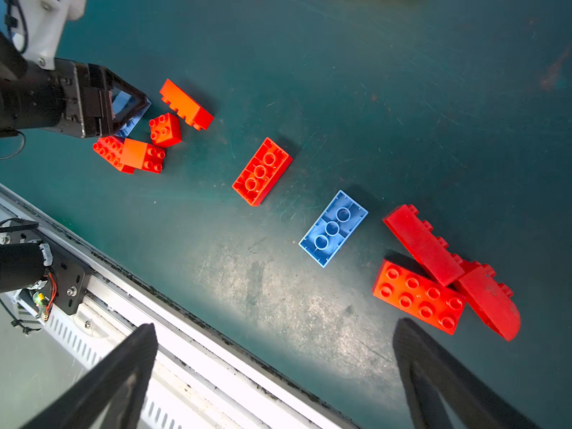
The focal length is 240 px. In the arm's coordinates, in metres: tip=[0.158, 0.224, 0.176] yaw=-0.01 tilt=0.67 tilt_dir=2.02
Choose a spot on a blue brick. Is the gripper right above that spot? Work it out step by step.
Blue brick: at (337, 222)
Where the gripper would land: (314, 271)
Offset right in the image: about 0.026 m
Offset up in the image: about 0.047 m
Image right, in the arm's axes = (cos(yaw), sin(yaw)) = (cos(-0.01), sin(-0.01)) = (1.000, -0.010)
Image up, in the arm's axes = (-sin(yaw), cos(yaw)) = (0.010, 1.000)
Move = offset right * image right + offset up * image up = 0.026 * (1.000, -0.010) + 0.047 * (0.010, 1.000) = (0.026, 0.047) m
New position = tip + move = (0.158, 0.224) + (0.026, 0.047) = (0.184, 0.271) m
Length of the move = sqrt(0.026^2 + 0.047^2) = 0.054 m
Lined up (within 0.02 m)? 0.054 >= 0.02, so no
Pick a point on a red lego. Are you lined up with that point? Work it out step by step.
Red lego: at (263, 170)
Where the gripper would land: (314, 271)
Offset right in the image: about -0.051 m
Offset up in the image: about 0.101 m
Image right, in the arm's axes = (cos(yaw), sin(yaw)) = (cos(-0.01), sin(-0.01)) = (1.000, -0.010)
Image up, in the arm's axes = (-sin(yaw), cos(yaw)) = (0.010, 1.000)
Move = offset right * image right + offset up * image up = -0.051 * (1.000, -0.010) + 0.101 * (0.010, 1.000) = (-0.050, 0.102) m
New position = tip + move = (0.158, 0.224) + (-0.050, 0.102) = (0.108, 0.326) m
Length of the move = sqrt((-0.050)^2 + 0.102^2) = 0.114 m
Lined up (within 0.02 m)? 0.114 >= 0.02, so no
